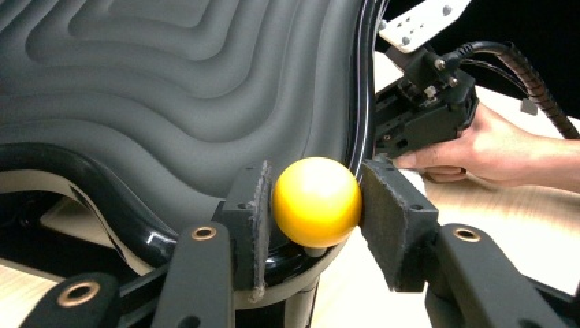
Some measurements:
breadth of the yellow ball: 2.8 centimetres
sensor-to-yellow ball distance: 9.0 centimetres
